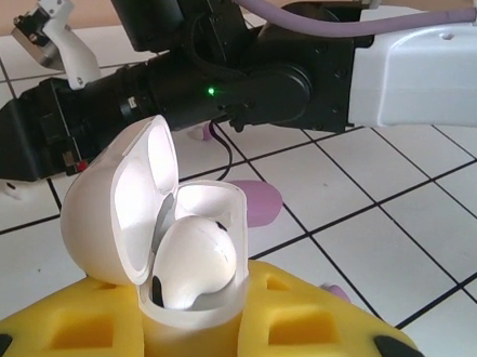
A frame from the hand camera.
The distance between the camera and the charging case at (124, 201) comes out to 8.0 centimeters.
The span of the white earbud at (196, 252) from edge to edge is 1.5 centimeters.
